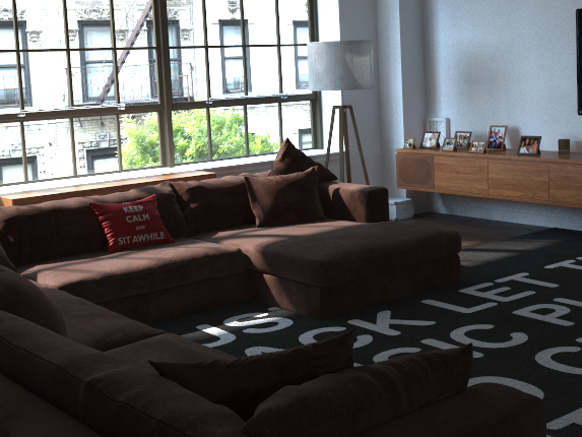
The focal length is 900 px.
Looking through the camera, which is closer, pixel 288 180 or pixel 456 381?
pixel 456 381

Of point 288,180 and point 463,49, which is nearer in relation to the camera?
point 288,180

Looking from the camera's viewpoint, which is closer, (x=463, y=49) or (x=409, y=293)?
(x=409, y=293)

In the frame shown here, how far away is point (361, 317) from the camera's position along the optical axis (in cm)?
497

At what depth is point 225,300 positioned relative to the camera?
17.6ft

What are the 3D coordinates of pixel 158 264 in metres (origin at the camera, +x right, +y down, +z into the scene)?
(-0.73, 0.25, 5.09)

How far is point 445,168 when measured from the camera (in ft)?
24.5

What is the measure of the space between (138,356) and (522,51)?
4.87 metres

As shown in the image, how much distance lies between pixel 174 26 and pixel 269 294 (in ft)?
9.49

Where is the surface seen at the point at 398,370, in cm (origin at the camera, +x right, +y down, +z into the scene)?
(26, 37, 223)

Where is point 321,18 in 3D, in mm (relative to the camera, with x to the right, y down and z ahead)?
(271, -1796, 8016)

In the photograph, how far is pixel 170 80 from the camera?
286 inches

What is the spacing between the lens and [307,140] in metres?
8.23

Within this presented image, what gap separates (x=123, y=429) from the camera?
6.94 feet

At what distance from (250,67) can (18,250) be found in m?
3.12

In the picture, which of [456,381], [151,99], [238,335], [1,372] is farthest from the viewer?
[151,99]

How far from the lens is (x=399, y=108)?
8.01 m

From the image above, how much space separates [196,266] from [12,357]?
256cm

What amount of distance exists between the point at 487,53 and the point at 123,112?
3.05 meters

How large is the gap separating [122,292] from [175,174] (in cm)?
202

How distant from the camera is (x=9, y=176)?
6.63 m

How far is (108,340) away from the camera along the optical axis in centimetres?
367

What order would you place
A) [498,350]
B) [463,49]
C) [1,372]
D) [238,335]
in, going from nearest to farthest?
[1,372] < [498,350] < [238,335] < [463,49]
